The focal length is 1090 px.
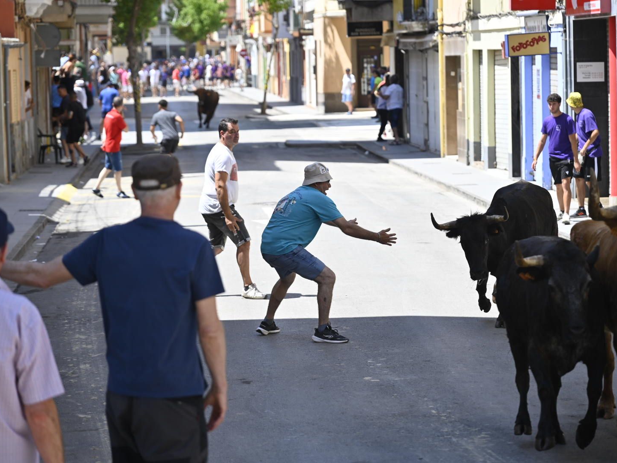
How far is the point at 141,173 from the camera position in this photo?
4.71 m

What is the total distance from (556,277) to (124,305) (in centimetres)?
294

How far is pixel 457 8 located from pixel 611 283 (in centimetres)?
2191

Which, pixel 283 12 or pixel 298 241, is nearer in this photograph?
pixel 298 241

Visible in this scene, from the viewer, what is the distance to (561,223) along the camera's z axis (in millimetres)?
16858

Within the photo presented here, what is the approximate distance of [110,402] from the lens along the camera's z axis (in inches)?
186

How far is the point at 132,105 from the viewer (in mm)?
61973

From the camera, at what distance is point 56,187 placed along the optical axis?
23695 mm

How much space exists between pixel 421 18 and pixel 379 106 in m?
3.91

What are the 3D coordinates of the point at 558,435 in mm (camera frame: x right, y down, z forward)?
(1574, 1287, 6875)

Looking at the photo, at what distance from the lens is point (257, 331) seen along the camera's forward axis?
10523mm

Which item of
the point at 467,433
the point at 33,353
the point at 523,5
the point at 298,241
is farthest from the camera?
the point at 523,5

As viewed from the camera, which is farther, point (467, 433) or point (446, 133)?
point (446, 133)

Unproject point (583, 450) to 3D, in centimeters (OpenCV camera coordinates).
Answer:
(172, 137, 683)

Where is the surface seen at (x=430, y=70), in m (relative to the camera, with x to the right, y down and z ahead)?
(3.53, -4.67, 31.63)

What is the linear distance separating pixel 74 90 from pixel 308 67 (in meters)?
27.2

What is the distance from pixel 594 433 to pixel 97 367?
175 inches

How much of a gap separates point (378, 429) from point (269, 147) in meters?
27.7

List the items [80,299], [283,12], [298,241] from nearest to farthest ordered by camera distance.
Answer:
[298,241] < [80,299] < [283,12]

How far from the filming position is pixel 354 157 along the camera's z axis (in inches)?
1239

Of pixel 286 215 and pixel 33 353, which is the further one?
pixel 286 215

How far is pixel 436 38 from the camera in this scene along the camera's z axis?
29.8 m

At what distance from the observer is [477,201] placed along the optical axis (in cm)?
2057
